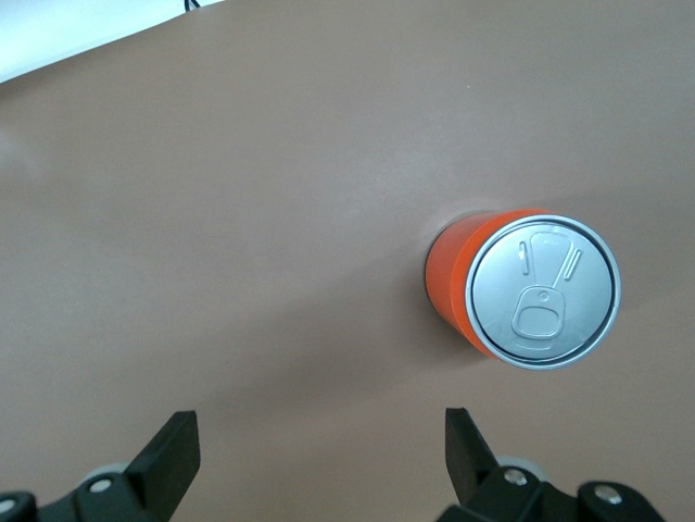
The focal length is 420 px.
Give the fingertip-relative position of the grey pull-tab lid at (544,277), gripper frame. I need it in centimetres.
21.6 centimeters right, 1.2 centimeters up, 27.3 centimeters forward

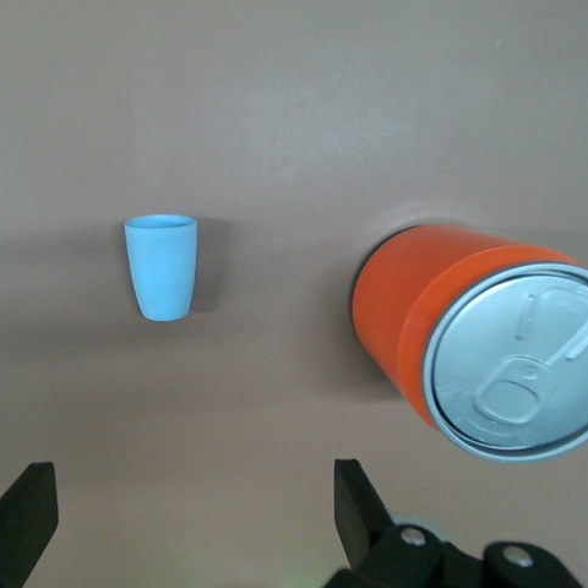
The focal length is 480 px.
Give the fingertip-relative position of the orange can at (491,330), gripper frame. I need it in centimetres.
21.2 centimeters right, 1.2 centimeters up, 19.2 centimeters forward

